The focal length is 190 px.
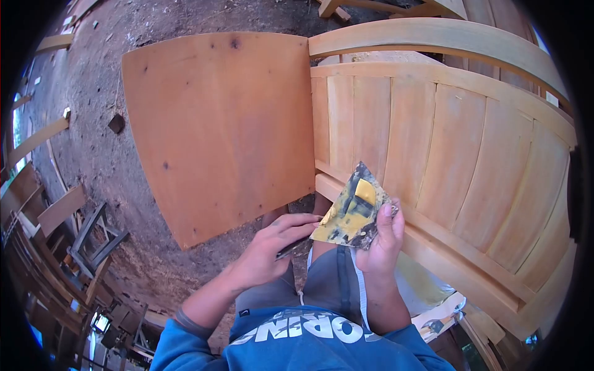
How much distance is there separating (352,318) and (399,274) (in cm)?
37.7

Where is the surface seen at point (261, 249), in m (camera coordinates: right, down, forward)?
(-0.040, 0.075, 0.246)

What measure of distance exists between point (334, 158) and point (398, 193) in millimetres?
172

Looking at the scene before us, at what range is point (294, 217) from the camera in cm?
27.0

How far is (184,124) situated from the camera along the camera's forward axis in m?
0.290

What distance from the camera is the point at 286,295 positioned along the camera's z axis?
0.455 meters

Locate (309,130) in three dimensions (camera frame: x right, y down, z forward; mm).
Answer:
(41, -150, 437)

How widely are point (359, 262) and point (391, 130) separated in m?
0.212

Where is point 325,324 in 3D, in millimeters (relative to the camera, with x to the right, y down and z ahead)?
(50, 195, 231)

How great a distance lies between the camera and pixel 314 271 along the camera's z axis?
515 mm

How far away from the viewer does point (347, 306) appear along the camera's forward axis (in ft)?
1.333

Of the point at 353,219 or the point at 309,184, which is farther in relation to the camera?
the point at 309,184

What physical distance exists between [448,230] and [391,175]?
13.8 centimetres

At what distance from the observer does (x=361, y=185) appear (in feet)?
0.715

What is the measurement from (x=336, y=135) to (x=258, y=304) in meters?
0.440

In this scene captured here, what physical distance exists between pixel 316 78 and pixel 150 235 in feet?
4.862

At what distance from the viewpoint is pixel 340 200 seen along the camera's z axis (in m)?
0.220

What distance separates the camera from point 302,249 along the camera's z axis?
1.303m

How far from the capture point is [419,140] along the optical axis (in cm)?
22.6
